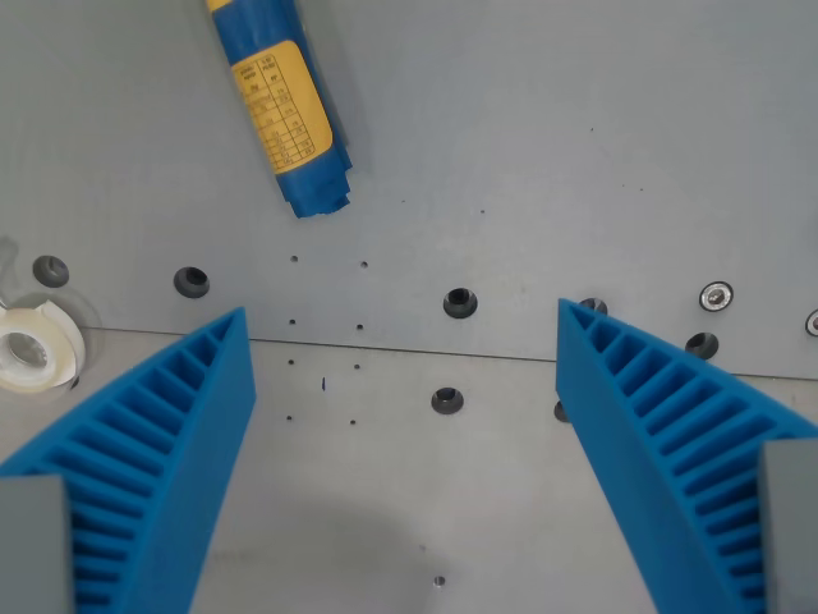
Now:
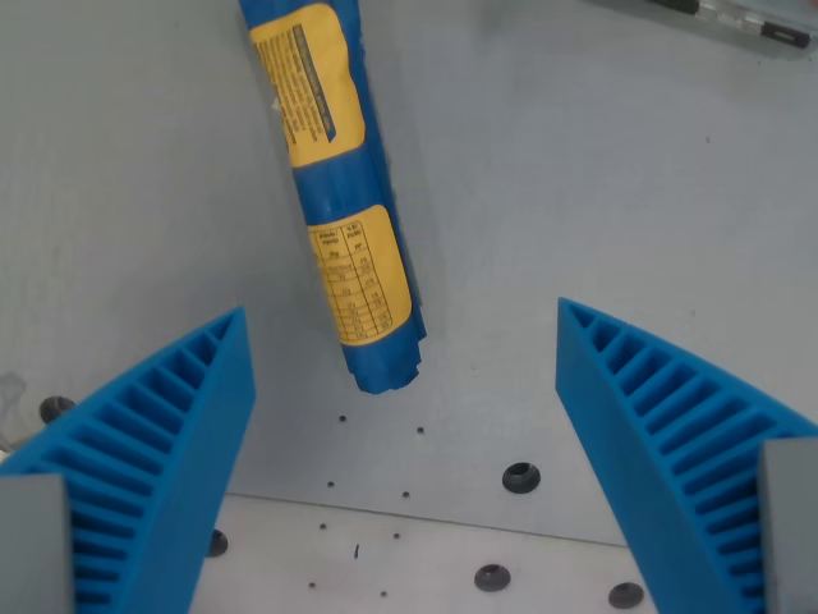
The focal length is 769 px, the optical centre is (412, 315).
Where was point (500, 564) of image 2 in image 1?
[453, 387]
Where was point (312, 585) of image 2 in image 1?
[289, 418]
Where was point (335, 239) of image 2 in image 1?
[253, 73]
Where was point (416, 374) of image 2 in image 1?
[346, 202]
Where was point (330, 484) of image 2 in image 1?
[291, 321]
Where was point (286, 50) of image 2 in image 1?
out of view
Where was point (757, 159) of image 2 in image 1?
out of view
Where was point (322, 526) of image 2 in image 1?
[290, 362]
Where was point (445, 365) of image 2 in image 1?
[377, 200]
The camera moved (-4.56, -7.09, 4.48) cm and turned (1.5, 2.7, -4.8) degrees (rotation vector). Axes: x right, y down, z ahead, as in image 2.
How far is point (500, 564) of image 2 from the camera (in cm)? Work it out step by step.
Match in image 1: (453, 387)
Lens distortion: small
Corrected for the turn = (453, 387) rotated by (-1.5, -2.7, 4.8) degrees = (410, 409)
Shift in y = 409 - 564 = -155 px
Pixels from centre = 409 - 315 = 94 px
Depth = (focal length · move down - pixels from centre · move ahead) / shift = (769 · (-7.09) - 94 · 4.48) / (-155) = (-5452.21 - 421.12) / (-155) = -5873.33 / (-155) = 37.9 cm
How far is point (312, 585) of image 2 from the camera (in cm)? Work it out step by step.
Match in image 1: (289, 418)
Lens distortion: small
Corrected for the turn = (289, 418) rotated by (-1.5, -2.7, 4.8) degrees = (242, 427)
Shift in y = 427 - 585 = -158 px
Pixels from centre = 427 - 315 = 112 px
Depth = (focal length · move down - pixels from centre · move ahead) / shift = (769 · (-7.09) - 112 · 4.48) / (-158) = (-5452.21 - 501.76) / (-158) = -5953.97 / (-158) = 37.7 cm
